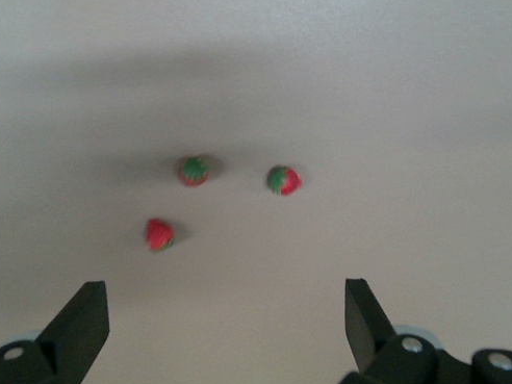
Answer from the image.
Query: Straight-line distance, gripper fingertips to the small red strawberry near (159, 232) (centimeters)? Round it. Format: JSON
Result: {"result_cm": 30}
